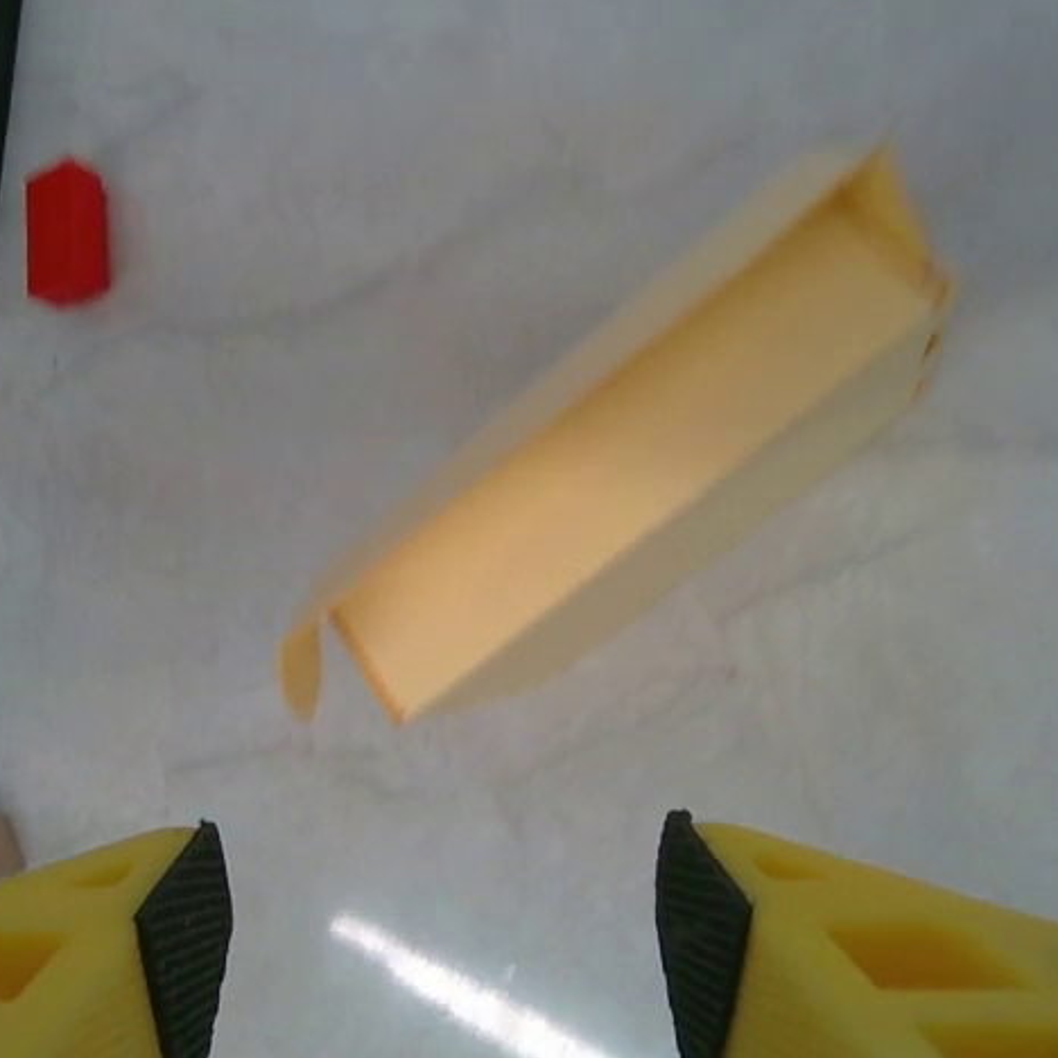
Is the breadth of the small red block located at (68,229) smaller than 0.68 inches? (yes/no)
No.
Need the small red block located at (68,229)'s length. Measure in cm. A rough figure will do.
I'd say 7 centimetres.
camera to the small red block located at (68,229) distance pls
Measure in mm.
Looks like 413 millimetres.
